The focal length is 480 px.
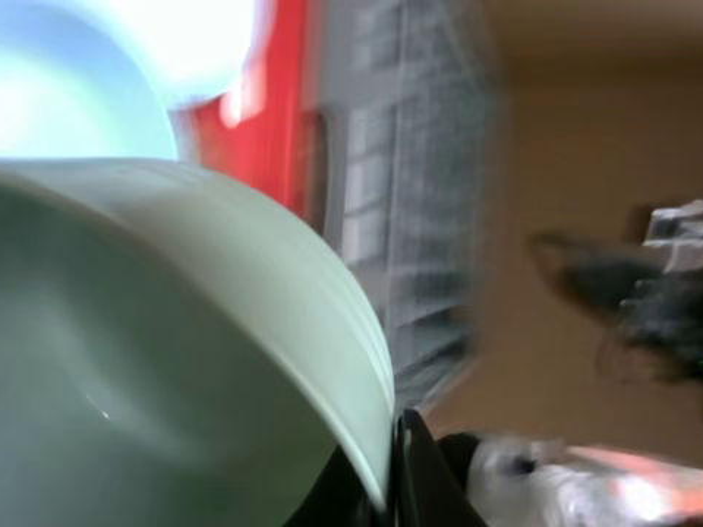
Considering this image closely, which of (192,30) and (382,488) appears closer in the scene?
(382,488)

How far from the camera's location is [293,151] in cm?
40.7

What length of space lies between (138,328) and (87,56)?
0.549 feet

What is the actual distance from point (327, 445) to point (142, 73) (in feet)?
0.69

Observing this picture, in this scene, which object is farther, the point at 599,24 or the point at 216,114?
the point at 599,24

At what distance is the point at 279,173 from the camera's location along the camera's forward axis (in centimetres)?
39.2

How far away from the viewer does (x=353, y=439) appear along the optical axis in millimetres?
66

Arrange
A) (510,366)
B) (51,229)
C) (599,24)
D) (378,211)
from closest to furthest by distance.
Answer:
(51,229), (378,211), (599,24), (510,366)

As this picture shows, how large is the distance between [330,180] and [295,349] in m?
0.40

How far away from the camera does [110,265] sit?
12.5 cm

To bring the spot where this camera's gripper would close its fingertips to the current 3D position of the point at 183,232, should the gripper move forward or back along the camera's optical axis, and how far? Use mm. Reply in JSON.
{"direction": "back", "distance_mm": 22}

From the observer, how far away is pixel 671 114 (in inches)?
35.44

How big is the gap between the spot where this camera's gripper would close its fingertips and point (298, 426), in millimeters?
44

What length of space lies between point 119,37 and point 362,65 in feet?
0.98

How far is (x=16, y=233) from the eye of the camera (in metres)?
0.11

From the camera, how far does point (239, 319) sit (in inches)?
2.66

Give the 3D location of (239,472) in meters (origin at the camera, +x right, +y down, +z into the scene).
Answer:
(-0.032, 0.060, 0.139)

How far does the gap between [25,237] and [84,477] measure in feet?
0.21

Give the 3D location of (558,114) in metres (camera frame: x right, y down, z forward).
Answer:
(0.447, -0.320, 0.989)

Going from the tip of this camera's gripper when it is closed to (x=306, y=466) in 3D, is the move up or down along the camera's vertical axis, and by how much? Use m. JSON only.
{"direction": "down", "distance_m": 0.022}

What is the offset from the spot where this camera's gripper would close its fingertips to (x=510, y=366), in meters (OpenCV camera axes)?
(0.345, 0.195, 0.930)

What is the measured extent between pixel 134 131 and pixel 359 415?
0.777 ft

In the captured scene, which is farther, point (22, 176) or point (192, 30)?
point (192, 30)

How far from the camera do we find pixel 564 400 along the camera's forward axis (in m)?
0.98

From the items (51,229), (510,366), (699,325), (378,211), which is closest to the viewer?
(51,229)

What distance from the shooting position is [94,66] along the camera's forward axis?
0.784ft

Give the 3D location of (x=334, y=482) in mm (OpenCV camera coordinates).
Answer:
(-2, 30, 64)
